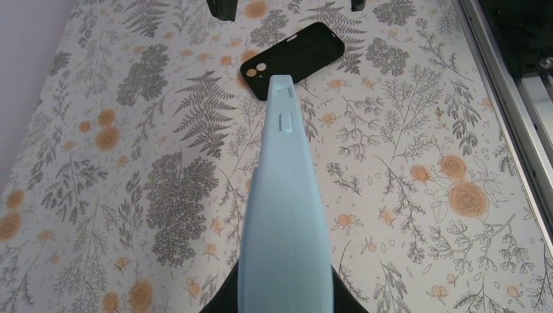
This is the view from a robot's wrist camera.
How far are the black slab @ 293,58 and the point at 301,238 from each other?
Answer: ~407 mm.
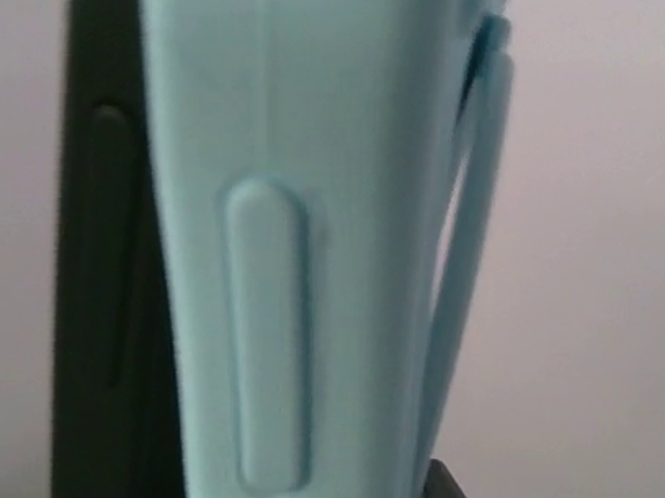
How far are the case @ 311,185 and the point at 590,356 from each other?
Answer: ~404 mm.
